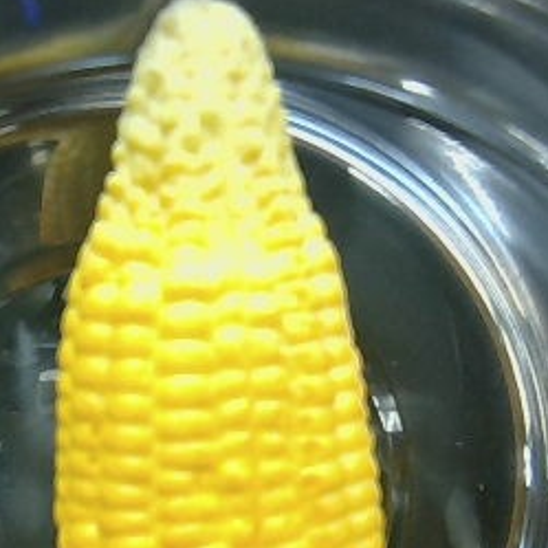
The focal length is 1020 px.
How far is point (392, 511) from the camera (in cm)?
26.4
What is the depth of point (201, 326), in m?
0.123
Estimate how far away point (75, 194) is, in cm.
19.9
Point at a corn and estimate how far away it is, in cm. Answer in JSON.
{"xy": [218, 502], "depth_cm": 12.3}
